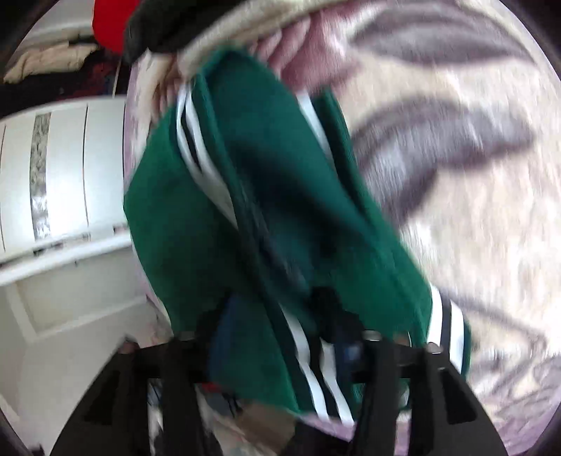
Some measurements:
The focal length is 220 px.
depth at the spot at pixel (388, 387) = 45 mm
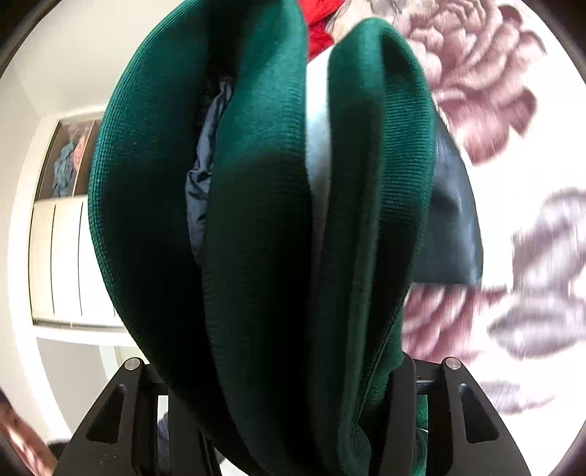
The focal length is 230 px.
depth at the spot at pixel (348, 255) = 50 mm
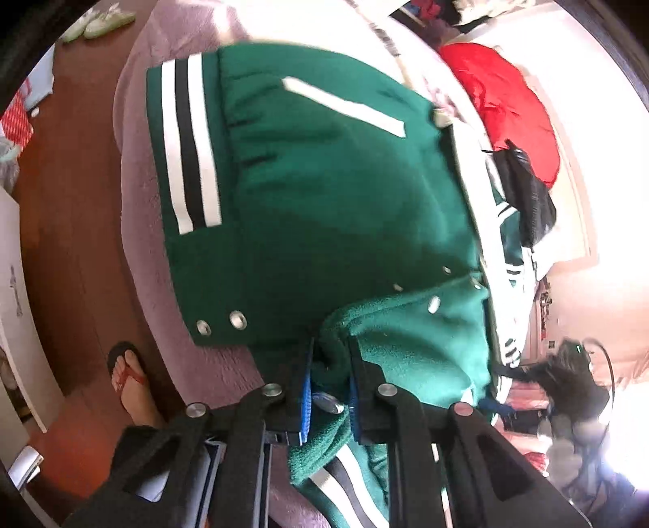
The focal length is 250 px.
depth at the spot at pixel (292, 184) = 144 mm
